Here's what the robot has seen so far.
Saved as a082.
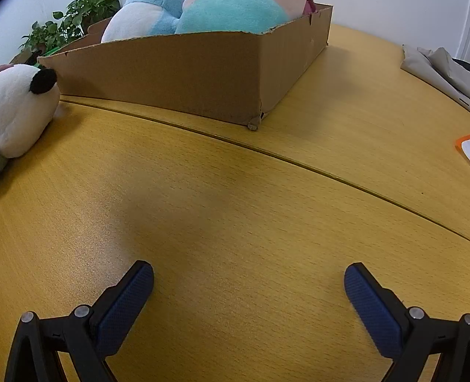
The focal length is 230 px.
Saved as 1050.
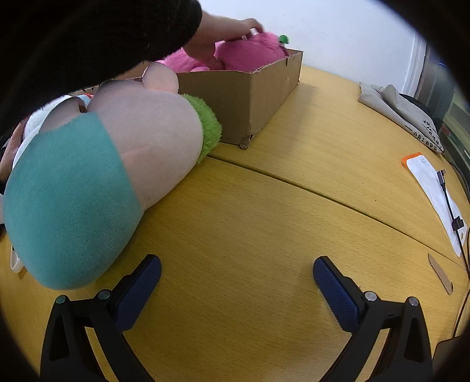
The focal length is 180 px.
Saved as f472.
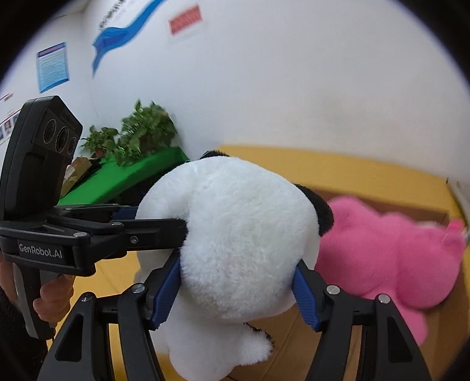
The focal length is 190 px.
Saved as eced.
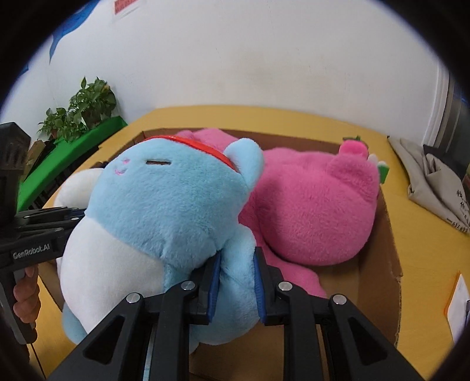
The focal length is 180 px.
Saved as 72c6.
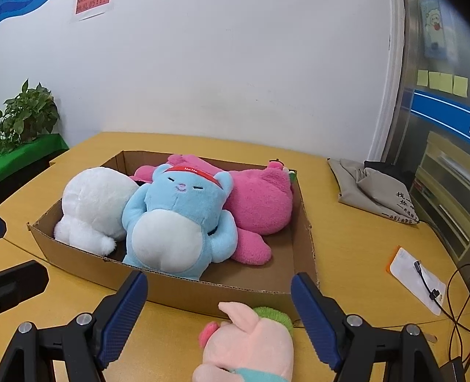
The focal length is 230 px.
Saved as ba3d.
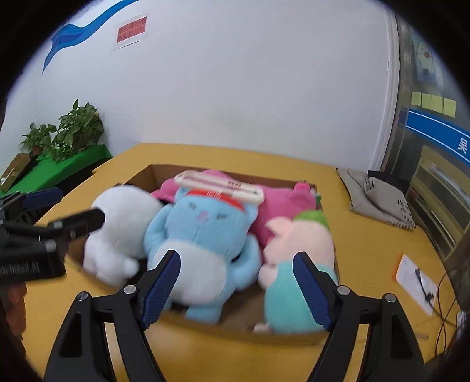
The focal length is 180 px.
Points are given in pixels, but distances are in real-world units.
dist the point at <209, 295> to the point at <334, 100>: 86.9 centimeters
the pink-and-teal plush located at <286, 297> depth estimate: 17.9 centimeters
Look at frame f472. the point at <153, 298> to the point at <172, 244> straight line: 4.0 centimeters
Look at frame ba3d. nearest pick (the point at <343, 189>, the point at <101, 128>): the point at <343, 189>
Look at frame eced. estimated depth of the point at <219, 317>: 8.4 centimeters
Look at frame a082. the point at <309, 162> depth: 16.0 centimeters
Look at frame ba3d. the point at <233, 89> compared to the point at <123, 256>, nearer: the point at <123, 256>
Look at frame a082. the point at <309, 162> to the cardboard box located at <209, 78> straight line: 10.1 centimeters
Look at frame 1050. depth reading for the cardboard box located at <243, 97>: 13.9 centimeters
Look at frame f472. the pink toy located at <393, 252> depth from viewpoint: 16.7 centimeters
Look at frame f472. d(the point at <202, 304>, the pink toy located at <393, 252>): 23.3 centimeters
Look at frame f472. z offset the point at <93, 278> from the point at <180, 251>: 22.0 centimeters
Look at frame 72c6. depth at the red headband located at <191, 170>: 33.7 centimeters
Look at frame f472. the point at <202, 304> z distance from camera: 9.7 centimeters
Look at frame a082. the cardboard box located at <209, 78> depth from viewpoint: 16.3 centimeters
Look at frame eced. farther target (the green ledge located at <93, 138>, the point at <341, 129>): the green ledge located at <93, 138>
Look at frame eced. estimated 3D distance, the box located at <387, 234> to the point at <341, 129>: 49.3 centimeters
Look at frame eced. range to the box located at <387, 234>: 13.5 centimeters
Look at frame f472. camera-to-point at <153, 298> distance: 6.5 centimeters
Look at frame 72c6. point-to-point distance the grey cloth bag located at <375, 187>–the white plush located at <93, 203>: 73.2 centimeters
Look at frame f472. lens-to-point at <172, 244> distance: 10.3 centimeters
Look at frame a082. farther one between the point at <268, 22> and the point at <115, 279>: the point at <268, 22>
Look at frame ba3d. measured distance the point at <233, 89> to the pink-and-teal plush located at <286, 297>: 82.1 centimeters
